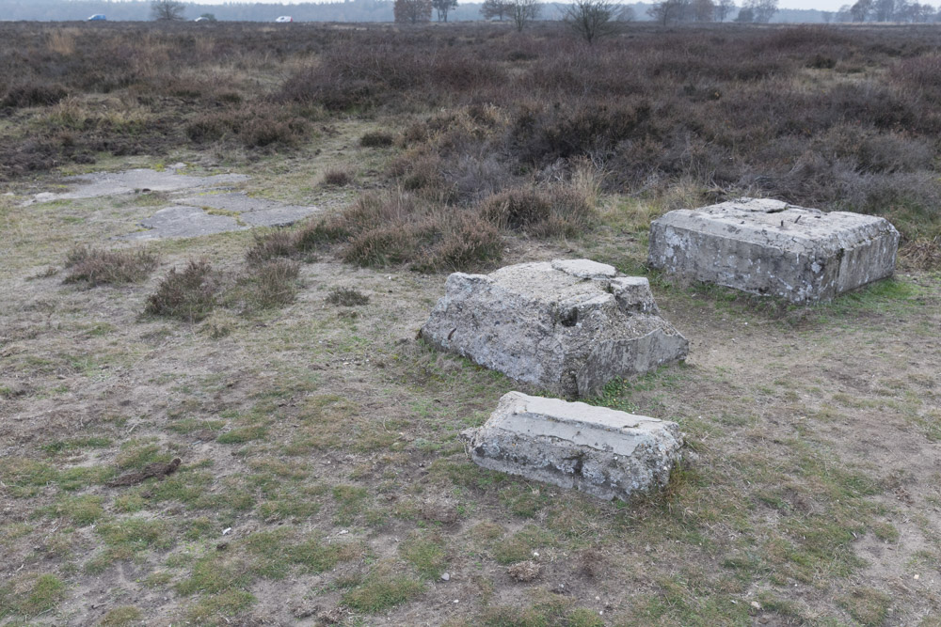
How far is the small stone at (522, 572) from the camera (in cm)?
285.7
